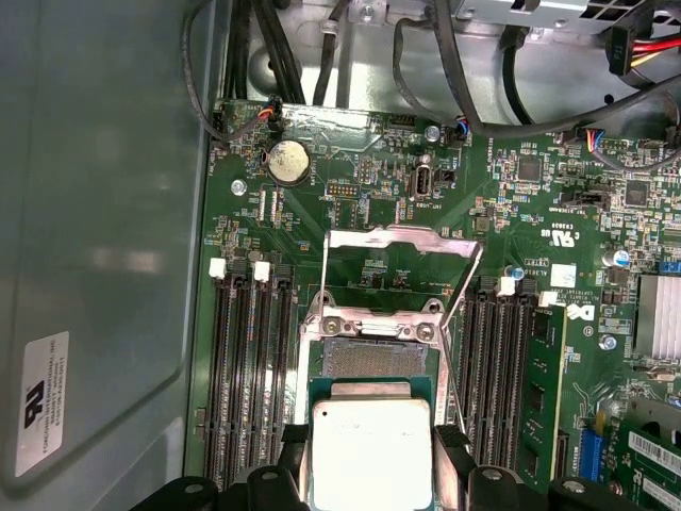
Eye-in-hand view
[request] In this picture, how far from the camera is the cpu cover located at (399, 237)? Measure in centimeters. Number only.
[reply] 15.8
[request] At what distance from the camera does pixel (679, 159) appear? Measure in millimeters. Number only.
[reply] 218
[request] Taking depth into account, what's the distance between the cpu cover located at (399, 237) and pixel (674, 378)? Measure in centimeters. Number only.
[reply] 17.6
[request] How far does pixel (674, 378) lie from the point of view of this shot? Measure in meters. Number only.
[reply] 0.216
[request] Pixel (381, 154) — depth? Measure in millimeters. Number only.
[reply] 211
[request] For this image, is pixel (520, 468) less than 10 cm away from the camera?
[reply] No
